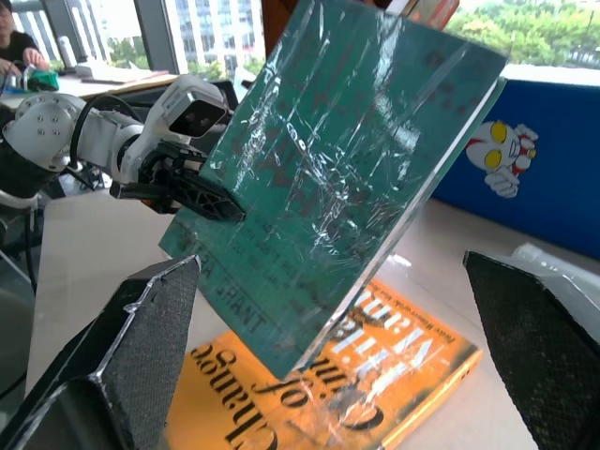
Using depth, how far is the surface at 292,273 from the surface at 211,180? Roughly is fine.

About 107mm, straight-line.

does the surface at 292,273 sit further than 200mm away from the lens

Yes

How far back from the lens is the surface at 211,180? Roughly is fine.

297mm from the camera.

